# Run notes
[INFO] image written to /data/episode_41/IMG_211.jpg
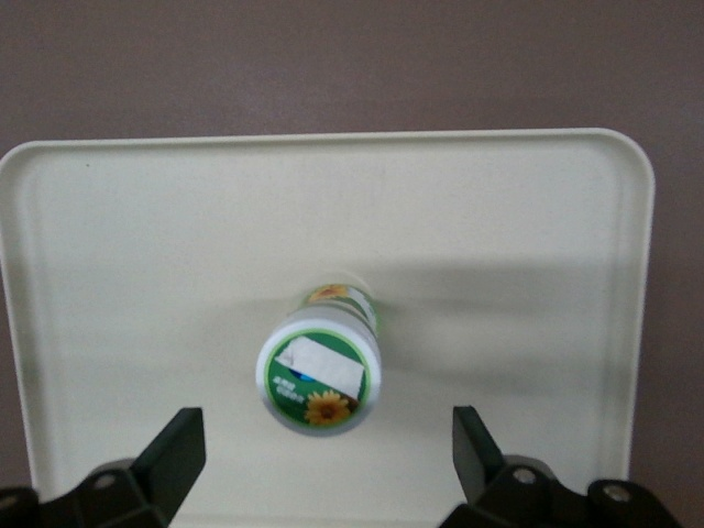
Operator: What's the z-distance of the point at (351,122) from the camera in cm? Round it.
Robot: 25 centimetres
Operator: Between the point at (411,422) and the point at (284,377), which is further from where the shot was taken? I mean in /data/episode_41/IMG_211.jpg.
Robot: the point at (411,422)
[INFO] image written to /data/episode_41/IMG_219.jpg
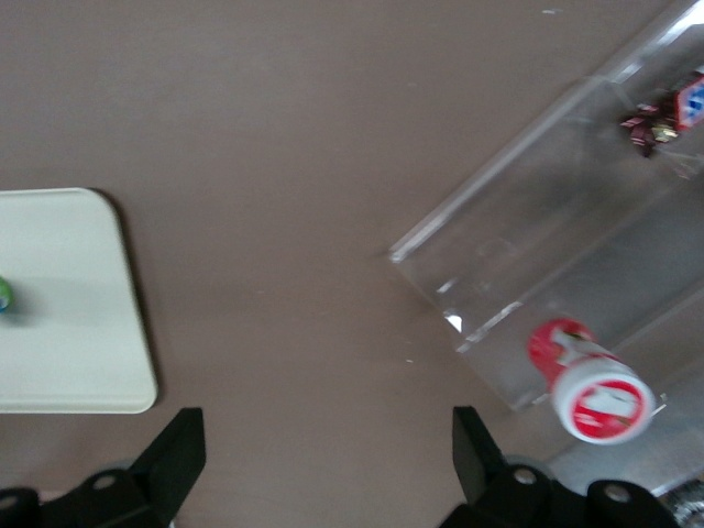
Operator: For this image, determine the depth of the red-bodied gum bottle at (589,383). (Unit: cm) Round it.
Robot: 26 centimetres
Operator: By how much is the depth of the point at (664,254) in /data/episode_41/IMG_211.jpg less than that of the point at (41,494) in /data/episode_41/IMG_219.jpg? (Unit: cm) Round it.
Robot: 32 centimetres
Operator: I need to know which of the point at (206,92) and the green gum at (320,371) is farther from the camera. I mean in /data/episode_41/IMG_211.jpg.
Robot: the point at (206,92)
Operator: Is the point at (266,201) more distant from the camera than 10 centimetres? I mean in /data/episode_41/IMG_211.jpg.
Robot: yes
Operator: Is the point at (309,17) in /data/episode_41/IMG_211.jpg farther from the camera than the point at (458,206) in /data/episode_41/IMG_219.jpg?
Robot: no
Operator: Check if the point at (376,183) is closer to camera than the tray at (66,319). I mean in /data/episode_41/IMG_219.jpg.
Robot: yes
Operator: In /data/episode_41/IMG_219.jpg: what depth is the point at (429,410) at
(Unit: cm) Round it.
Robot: 48 centimetres
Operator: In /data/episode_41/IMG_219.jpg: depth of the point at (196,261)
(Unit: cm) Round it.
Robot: 44 centimetres
